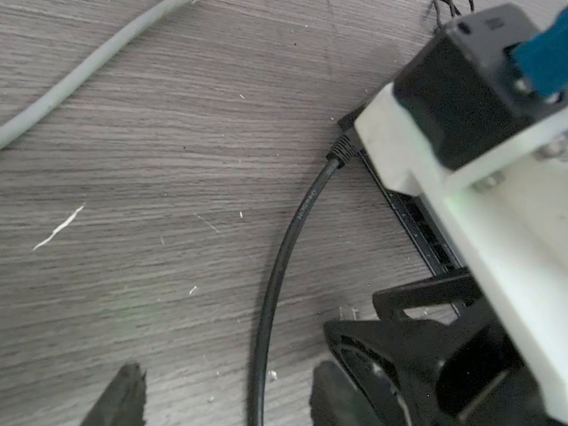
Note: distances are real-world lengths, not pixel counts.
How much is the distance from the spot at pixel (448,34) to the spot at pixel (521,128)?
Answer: 0.028 metres
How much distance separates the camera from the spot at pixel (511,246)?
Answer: 0.114 metres
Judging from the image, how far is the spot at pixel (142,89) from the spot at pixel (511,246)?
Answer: 0.153 metres
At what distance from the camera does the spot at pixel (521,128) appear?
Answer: 0.097 metres
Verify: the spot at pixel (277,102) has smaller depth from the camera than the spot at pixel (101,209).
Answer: No
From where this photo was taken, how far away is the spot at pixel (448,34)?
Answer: 0.102 metres
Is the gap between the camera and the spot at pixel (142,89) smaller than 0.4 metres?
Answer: Yes
